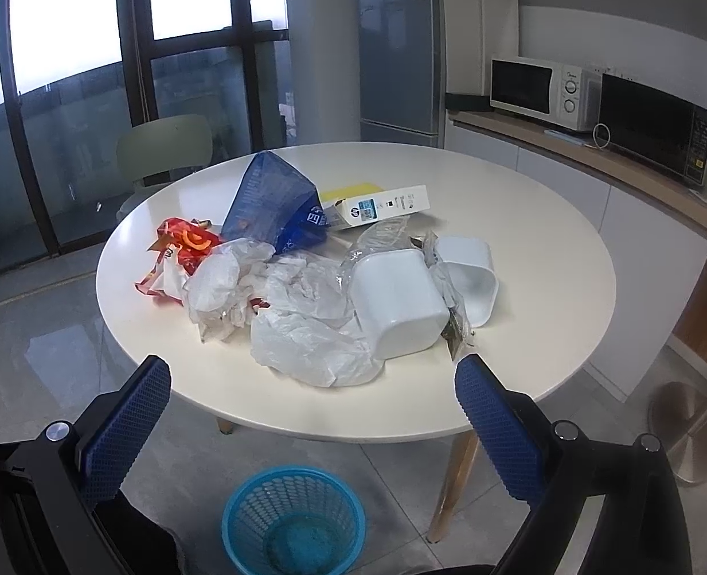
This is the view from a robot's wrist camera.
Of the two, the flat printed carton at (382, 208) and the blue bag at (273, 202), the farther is the flat printed carton.
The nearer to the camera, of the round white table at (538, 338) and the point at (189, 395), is the point at (189, 395).
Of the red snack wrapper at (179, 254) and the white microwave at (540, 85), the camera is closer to the red snack wrapper.
